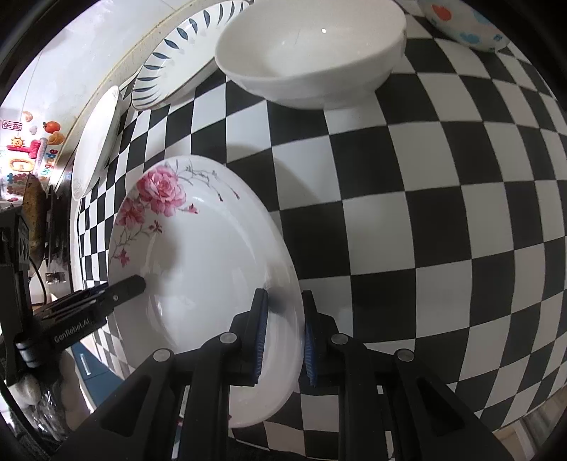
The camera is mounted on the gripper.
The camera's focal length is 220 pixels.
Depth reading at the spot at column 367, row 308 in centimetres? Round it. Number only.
13
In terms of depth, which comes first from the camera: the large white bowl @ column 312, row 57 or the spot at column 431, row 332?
spot at column 431, row 332
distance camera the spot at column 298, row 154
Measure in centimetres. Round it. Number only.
15
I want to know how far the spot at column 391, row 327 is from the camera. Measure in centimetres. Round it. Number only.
13
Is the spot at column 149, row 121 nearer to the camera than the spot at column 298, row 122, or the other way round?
spot at column 298, row 122
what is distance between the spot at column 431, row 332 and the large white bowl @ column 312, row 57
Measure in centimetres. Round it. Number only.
24
